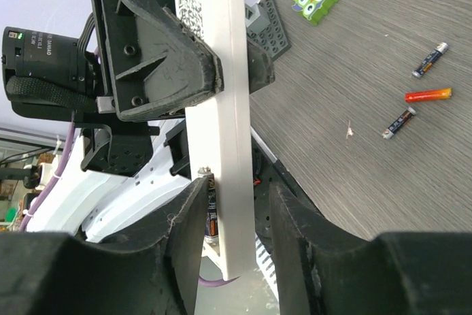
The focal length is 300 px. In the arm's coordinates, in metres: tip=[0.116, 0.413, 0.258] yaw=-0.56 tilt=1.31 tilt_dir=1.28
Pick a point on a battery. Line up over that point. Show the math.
Battery: at (211, 217)
Where the gripper would land: (401, 219)
Gap right in the image ≈ -0.008 m
Gap up in the image ≈ -0.016 m
Image right, in the arm's axes = (cos(yaw), sin(yaw)) = (cos(-0.56), sin(-0.56)) = (0.847, -0.531)
Image up, in the arm's axes = (-sin(yaw), cos(yaw)) = (0.531, 0.847)
Move = gap right × image right + gap up × image up = -0.008 × (0.847, -0.531) + (-0.016) × (0.531, 0.847) = (-0.015, -0.009) m
New position = tip + move = (0.116, 0.413) + (-0.015, -0.009) = (0.101, 0.404) m
Distance to move = √((-0.015)² + (-0.009)²) = 0.017 m
Lined up before the move (within 0.02 m)? 0.017 < 0.02, so yes
